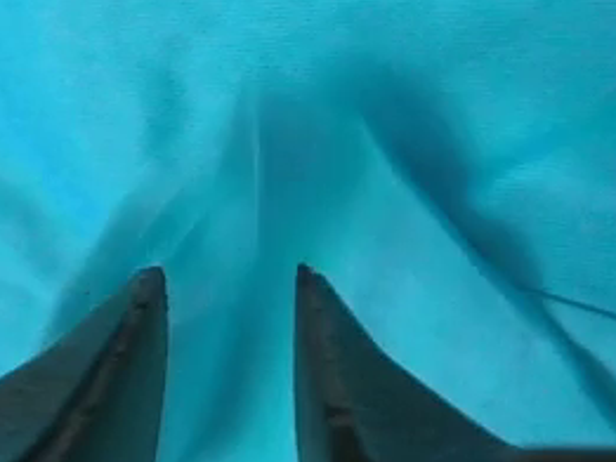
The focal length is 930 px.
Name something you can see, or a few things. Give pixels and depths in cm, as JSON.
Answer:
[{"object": "teal cloth", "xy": [267, 159], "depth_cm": 21.1}]

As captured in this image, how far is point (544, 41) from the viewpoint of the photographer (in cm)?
17.5

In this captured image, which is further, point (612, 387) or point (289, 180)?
point (289, 180)

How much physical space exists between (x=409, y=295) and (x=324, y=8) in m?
0.06

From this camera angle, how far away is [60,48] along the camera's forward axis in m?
0.23

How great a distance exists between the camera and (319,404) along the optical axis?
9.6cm

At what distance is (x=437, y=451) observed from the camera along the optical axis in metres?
0.08

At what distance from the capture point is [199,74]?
20.9 cm

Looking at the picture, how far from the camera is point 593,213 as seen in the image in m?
0.18

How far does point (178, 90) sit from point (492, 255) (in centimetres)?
8.0

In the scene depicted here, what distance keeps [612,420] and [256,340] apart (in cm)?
8.4

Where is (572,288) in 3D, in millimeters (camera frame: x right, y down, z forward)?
(52, 11, 186)

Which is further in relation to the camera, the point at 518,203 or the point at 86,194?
the point at 86,194

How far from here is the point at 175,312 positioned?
23.3 centimetres

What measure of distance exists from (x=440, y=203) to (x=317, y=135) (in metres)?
0.03

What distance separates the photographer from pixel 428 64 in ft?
0.61

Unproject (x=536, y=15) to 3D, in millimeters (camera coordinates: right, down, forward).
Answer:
(43, -40, 174)

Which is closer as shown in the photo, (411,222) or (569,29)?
(569,29)
